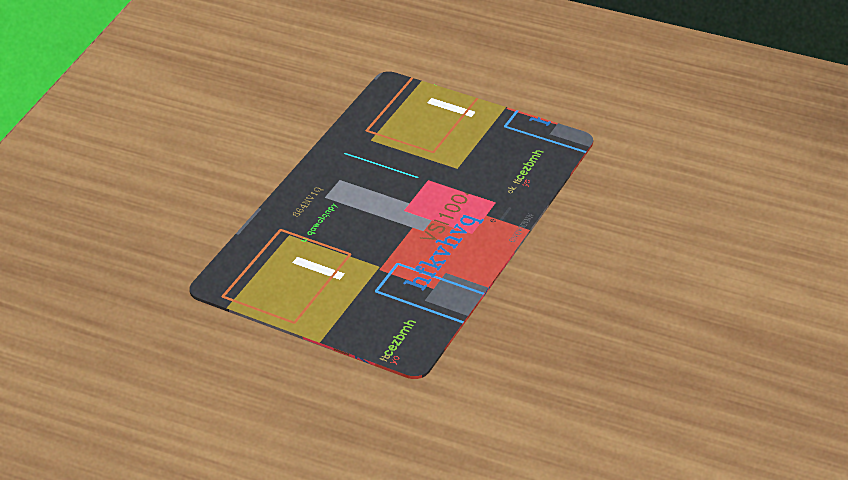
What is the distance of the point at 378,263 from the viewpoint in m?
0.405

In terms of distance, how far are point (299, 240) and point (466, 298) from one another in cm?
3.9

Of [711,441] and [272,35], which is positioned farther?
[272,35]

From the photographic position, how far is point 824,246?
41.1 centimetres

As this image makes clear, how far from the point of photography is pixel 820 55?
622 millimetres

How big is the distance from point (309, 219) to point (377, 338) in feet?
0.127

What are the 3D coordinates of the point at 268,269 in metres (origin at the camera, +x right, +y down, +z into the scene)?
(-0.032, 0.006, 0.403)

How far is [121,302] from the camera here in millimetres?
397

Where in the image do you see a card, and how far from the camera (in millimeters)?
(394, 223), 414 millimeters

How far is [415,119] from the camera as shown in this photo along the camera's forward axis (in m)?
0.441

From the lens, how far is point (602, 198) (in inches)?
16.64

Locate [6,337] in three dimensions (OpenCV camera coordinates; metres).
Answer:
(-0.082, 0.019, 0.389)

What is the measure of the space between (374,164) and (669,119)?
0.068 meters

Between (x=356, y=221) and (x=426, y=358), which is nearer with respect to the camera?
(x=426, y=358)

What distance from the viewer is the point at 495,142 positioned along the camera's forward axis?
0.435 m

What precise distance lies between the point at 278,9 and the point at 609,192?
10.1 centimetres

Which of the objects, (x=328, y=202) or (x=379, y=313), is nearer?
(x=379, y=313)

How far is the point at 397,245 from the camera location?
409 millimetres
